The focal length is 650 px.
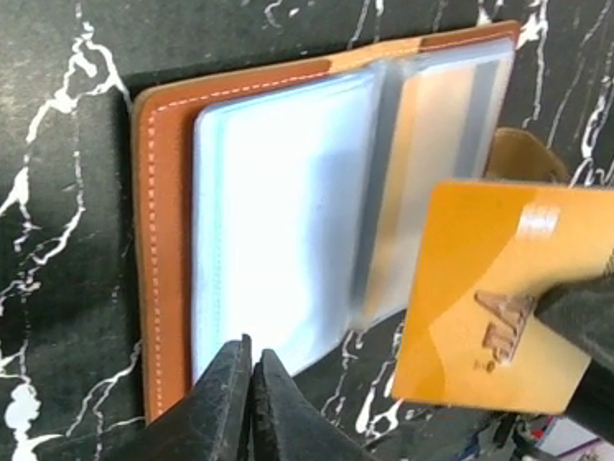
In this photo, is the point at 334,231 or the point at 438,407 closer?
the point at 334,231

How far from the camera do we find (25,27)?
0.115 meters

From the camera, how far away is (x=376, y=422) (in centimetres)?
30.2

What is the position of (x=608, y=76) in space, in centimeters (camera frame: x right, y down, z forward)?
(14.5, -7.4, 32.7)

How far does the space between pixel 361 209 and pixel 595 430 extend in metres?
0.391

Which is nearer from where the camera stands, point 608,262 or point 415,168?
point 608,262

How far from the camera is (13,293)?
13.4cm

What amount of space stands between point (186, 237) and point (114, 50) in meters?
0.048

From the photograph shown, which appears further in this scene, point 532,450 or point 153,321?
point 532,450

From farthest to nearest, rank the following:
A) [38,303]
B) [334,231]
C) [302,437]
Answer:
[334,231] > [38,303] > [302,437]

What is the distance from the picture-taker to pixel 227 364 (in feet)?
0.403

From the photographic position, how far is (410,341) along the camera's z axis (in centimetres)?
18.8

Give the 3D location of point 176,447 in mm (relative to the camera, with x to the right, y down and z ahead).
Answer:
(-17, 29, 83)

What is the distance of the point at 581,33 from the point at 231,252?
20.0 centimetres

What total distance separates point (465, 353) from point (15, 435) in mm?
124

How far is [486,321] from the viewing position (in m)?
0.181

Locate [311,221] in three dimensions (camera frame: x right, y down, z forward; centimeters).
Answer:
(0.1, -0.2, 18.7)

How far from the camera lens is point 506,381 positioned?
192 mm

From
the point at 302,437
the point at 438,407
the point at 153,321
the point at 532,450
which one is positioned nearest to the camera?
the point at 302,437

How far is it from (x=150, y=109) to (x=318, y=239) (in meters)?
0.074

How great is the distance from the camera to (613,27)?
306 millimetres

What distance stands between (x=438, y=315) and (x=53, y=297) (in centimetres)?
10.2

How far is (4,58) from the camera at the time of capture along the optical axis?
0.375 feet
